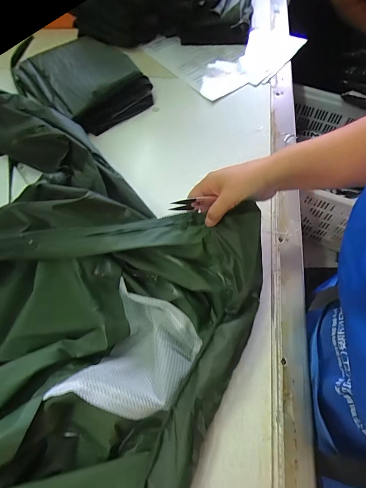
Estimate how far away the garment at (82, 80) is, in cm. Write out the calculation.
Opposite edges: (21, 43), (141, 113)
Actual span ≈ 29.3 cm
Span in the image = √((141 - 21)² + (113 - 43)²) = 139 px
Focal length ≈ 290 px
Depth = focal length × actual span / span in the image = 290 × 29.3 / 139 = 61.1 cm
